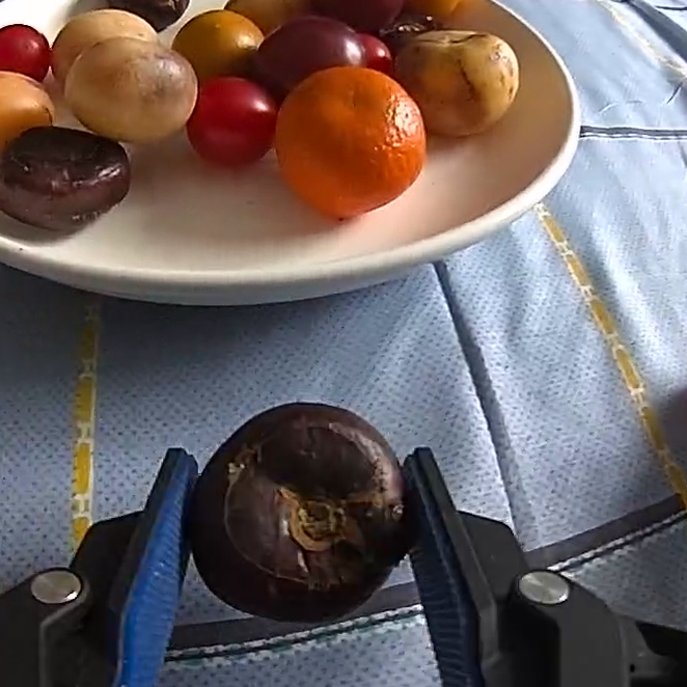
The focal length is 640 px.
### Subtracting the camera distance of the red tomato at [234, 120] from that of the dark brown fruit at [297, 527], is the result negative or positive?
Negative.

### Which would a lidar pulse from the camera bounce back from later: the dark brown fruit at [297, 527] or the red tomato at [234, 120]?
The red tomato.

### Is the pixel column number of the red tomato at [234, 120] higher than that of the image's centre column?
No.

